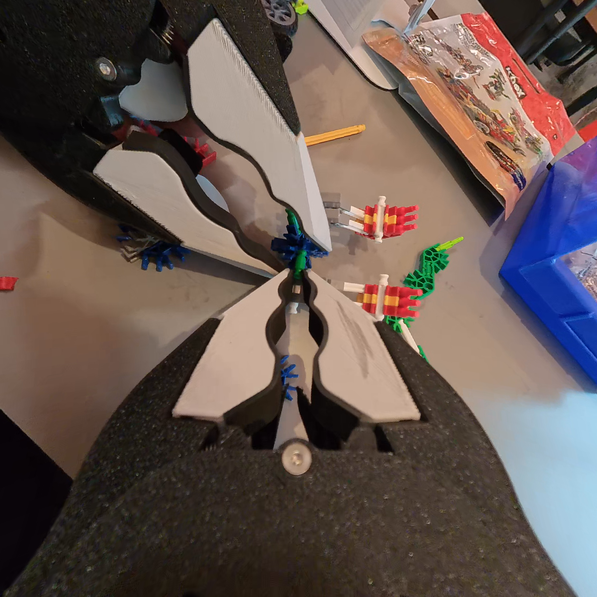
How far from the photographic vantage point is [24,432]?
0.382 feet

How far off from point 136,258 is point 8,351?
7.0 cm

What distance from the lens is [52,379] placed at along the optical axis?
0.12m

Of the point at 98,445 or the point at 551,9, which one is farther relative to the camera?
the point at 551,9

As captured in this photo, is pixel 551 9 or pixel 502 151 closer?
pixel 502 151

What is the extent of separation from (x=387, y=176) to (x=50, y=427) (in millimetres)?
295

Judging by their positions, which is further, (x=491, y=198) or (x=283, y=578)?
(x=491, y=198)

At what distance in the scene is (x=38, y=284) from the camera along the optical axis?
12.8 cm

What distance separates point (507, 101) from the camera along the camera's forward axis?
1.137 ft

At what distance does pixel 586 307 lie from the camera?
21.4cm

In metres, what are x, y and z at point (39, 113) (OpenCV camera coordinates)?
(-0.084, -0.060, 0.081)

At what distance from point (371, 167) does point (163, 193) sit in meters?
0.20

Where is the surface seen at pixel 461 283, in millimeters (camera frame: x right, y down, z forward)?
(157, -14, 241)

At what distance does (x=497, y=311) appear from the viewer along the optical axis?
0.25 m

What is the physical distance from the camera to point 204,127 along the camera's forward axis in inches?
3.73

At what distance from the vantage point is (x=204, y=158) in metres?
0.17

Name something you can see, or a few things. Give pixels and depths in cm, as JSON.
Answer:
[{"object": "yellow rod", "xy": [334, 134], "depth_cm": 22.1}, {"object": "printed bag", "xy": [468, 97], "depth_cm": 32.0}]

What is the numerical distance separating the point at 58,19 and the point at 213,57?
0.04 metres
